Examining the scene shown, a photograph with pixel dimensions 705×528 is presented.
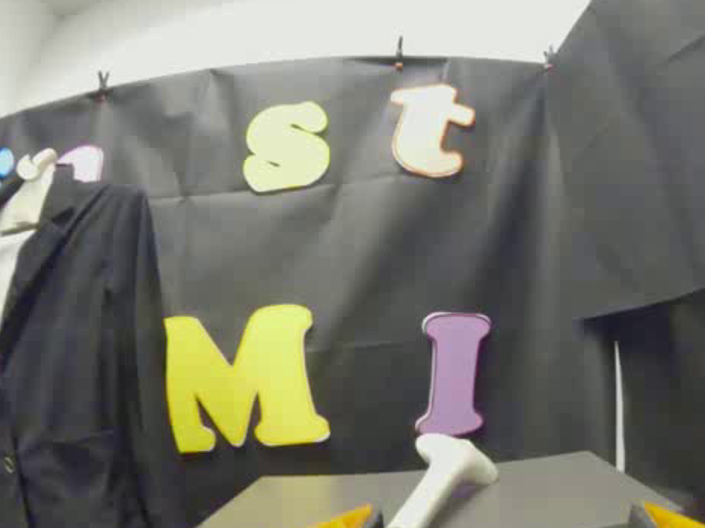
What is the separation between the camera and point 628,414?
0.786 meters

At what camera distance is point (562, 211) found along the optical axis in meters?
0.962

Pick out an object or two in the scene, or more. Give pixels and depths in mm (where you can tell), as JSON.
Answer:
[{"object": "dark jacket", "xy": [56, 377]}, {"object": "white shirt", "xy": [6, 279]}, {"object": "garment steamer", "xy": [417, 527], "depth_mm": 394}]

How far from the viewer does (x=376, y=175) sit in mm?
1049

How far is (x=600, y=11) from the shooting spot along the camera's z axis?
76.4 centimetres

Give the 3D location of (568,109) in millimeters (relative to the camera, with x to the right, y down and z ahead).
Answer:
(433, -399, 930)

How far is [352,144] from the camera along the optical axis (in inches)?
42.17

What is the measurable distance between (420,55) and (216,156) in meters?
0.568

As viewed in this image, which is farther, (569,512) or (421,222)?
(421,222)

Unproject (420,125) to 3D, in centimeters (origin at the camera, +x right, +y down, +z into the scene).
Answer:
(13.5, -36.2, 106.8)

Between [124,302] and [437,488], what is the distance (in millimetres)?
457

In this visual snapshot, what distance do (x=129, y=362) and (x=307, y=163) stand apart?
654 mm

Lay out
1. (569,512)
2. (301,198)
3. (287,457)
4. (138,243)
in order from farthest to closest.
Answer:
(301,198)
(287,457)
(138,243)
(569,512)

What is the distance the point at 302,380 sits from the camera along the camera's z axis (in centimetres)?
95.3

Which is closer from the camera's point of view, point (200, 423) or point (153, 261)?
point (153, 261)

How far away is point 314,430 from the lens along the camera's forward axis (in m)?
0.932

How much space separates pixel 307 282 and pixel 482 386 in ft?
1.461

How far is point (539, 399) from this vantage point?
93.4 cm
